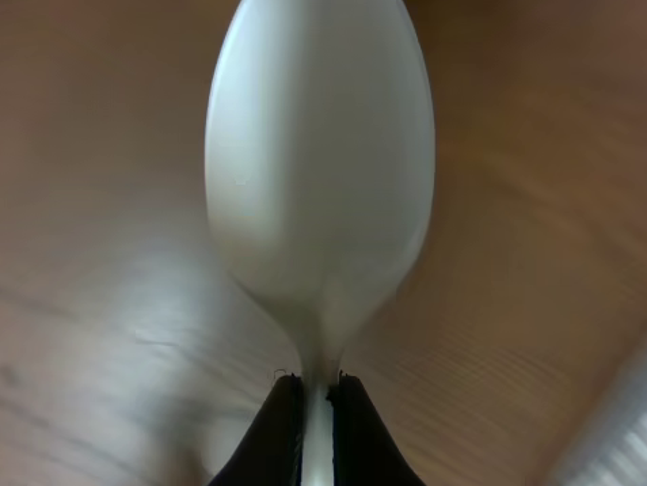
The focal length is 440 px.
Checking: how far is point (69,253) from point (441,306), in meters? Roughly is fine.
0.22m.
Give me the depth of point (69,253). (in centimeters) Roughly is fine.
24cm.
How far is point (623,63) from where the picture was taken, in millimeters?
259mm.
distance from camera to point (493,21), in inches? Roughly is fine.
10in.
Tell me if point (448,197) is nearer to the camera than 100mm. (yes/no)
No.
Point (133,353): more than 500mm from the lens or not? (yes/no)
No.
